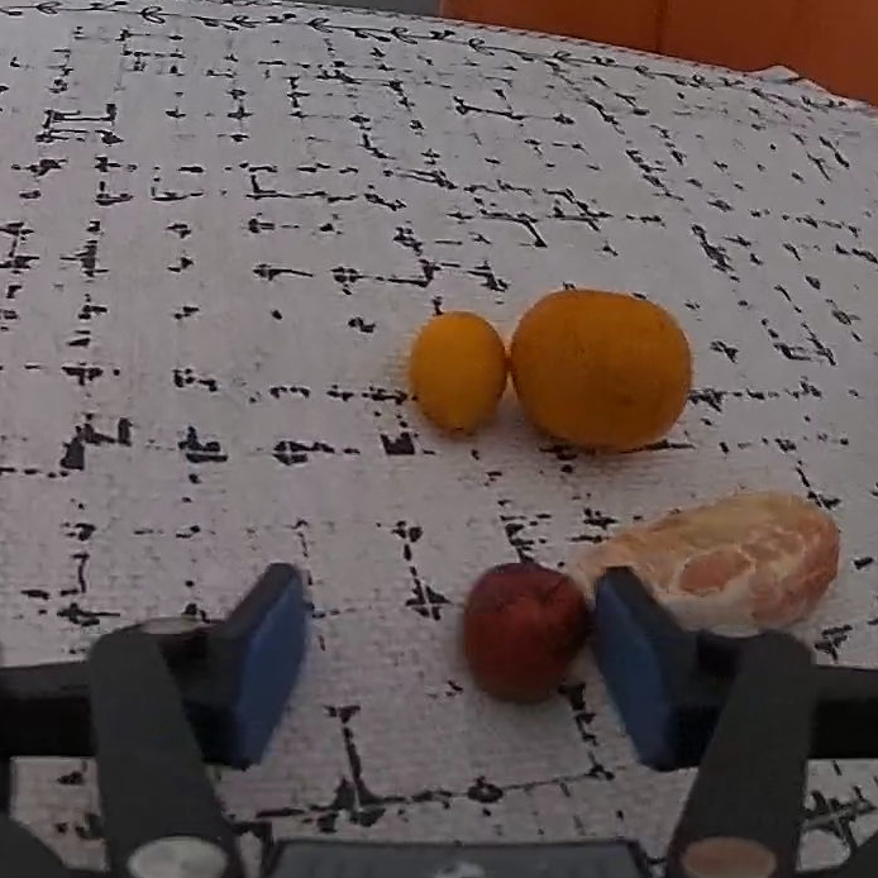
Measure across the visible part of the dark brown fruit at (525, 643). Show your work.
Physical span ≈ 2.5 cm
Opposite edges: (525, 564), (525, 702)
Span in the image = 702 − 564 = 138 px
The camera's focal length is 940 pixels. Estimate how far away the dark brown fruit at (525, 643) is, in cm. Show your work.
Depth = focal length × physical span / span in the image = 940 × 2.5 / 138 = 17.0 cm
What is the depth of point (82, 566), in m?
0.16
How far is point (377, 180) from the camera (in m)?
0.30
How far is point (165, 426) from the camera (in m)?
0.19
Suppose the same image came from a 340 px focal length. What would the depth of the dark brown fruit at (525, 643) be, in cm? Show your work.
Depth = focal length × physical span / span in the image = 340 × 2.5 / 138 = 6.2 cm
